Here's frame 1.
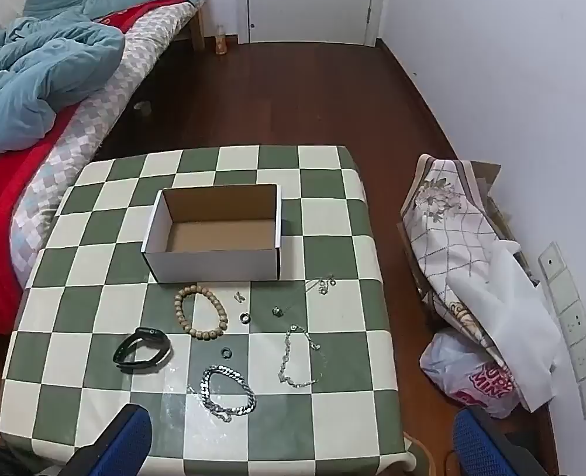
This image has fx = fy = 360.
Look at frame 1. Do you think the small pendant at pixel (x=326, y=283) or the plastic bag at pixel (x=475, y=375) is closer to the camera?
The small pendant
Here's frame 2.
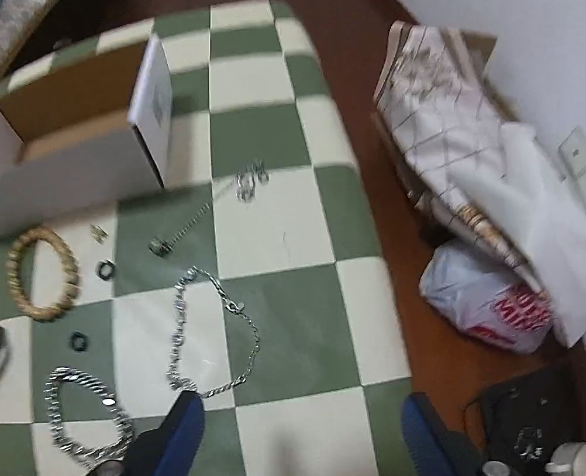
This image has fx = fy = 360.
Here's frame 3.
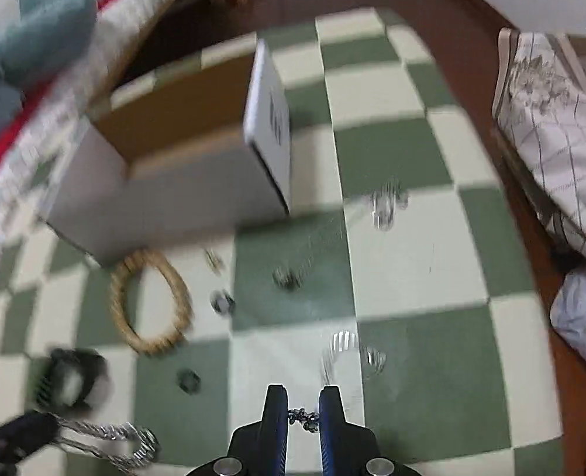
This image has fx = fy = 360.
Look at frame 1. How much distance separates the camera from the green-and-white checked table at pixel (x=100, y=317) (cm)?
45.5 centimeters
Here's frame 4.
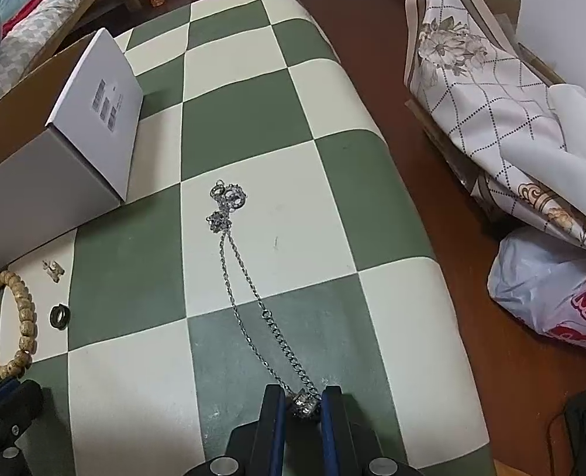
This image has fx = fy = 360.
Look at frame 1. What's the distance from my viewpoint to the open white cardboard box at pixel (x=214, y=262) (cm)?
46.2 centimeters
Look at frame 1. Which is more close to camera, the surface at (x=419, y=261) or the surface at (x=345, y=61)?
The surface at (x=419, y=261)
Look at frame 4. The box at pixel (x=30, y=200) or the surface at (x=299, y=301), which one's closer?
The surface at (x=299, y=301)
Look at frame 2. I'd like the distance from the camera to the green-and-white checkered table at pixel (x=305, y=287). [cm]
22.5 centimeters
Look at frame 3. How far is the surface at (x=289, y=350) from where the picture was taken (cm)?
19.4 centimeters
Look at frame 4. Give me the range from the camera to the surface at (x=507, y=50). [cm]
54.7 centimeters
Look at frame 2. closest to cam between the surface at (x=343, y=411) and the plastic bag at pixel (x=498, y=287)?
The surface at (x=343, y=411)
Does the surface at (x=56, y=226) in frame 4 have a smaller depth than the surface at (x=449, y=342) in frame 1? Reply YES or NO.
YES
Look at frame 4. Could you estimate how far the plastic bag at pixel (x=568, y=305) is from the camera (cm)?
39.4 centimeters
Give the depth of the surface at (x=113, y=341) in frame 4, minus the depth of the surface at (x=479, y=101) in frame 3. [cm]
-72.9 centimeters
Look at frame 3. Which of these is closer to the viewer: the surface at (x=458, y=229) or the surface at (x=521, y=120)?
The surface at (x=458, y=229)
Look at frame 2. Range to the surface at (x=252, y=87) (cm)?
31.7 centimeters
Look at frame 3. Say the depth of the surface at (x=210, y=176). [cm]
21.0 centimeters
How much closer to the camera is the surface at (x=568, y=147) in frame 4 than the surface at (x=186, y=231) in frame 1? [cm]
16.8 centimeters
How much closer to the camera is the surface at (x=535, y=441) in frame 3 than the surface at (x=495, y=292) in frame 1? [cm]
56.6 centimeters
